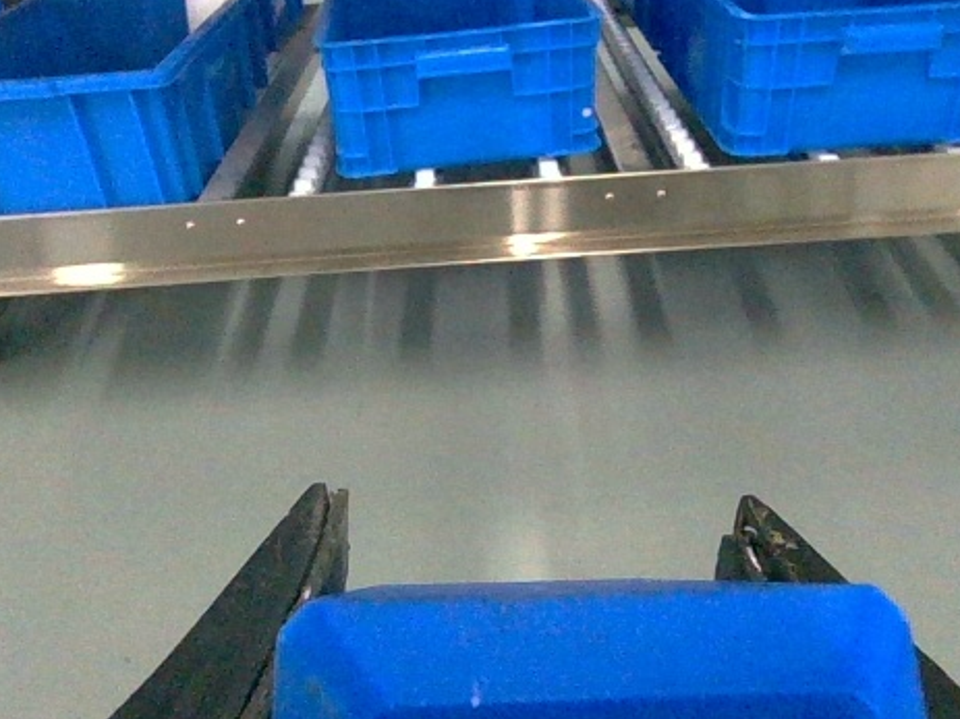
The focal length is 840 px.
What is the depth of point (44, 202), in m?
0.954
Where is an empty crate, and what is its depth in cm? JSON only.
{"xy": [463, 67], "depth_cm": 93.0}
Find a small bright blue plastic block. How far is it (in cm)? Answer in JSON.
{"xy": [604, 684], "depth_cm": 5.9}
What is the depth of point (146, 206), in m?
0.947
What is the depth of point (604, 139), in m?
1.027
